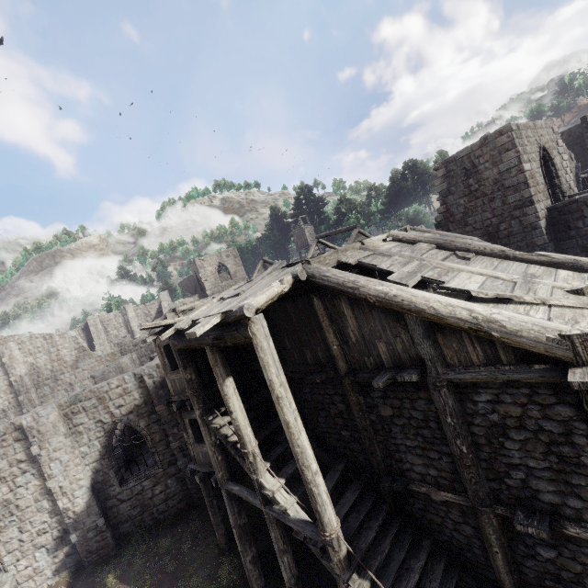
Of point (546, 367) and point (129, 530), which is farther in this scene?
point (129, 530)

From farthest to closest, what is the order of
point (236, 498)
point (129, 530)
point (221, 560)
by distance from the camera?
point (129, 530)
point (221, 560)
point (236, 498)

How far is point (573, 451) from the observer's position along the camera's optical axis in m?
4.93

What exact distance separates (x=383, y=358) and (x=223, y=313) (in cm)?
389

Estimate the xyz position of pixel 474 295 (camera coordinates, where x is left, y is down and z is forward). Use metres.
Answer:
(-3.56, 0.03, 5.80)

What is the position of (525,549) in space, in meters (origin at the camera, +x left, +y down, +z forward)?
(-4.58, 5.07, 5.83)

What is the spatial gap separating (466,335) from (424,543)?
5.56 metres

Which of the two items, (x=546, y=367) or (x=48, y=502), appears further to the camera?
(x=48, y=502)

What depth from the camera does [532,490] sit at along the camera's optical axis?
5.48 metres

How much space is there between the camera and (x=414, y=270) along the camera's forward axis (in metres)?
7.66

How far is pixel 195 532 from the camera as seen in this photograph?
1345cm

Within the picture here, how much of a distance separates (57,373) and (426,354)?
120ft

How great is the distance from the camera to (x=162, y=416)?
14.5 metres

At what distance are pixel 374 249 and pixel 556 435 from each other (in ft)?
19.4

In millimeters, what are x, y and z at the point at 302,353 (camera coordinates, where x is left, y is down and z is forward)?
(-263, 1783, 8844)

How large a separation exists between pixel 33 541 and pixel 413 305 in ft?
61.7

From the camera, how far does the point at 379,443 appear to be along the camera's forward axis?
7.74 m

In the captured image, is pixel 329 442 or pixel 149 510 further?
pixel 149 510

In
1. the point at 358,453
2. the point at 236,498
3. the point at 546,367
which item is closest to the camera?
the point at 546,367

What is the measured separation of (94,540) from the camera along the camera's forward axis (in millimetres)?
13336

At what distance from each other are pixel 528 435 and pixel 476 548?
11.1ft

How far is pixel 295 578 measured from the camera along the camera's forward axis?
27.2ft

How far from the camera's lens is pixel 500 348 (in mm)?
5324
